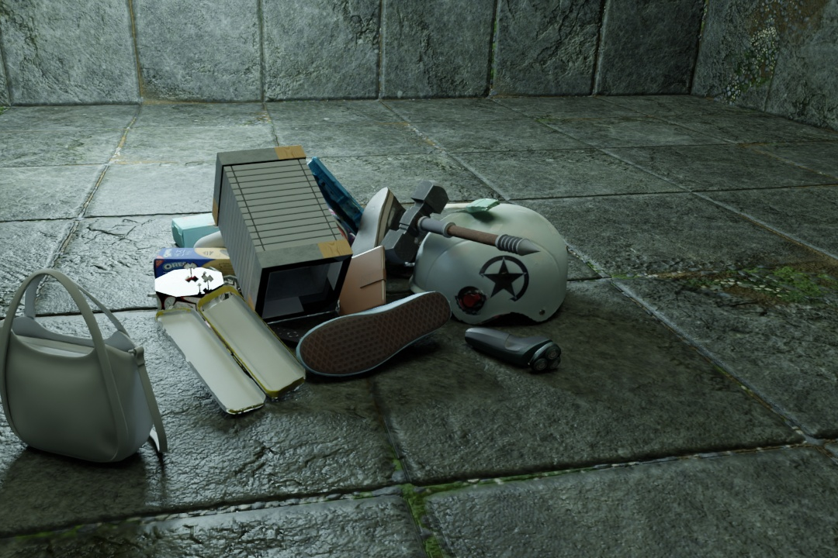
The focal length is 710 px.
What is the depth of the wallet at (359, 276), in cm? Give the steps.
Opposite edges: (382, 246), (341, 314)
Physical span ~ 12.8 cm
Span in pixels = sqrt((382 - 341)**2 + (314 - 246)**2) = 79 px
Distance from the camera = focal length * physical span / span in pixels = 710 * 12.8 / 79 = 115.0 cm
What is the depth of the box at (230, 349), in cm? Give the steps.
Opposite edges: (177, 303), (257, 408)
Physical span ~ 17.8 cm
Span in pixels = sqrt((257 - 177)**2 + (408 - 303)**2) = 132 px
Distance from the camera = focal length * physical span / span in pixels = 710 * 17.8 / 132 = 95.7 cm
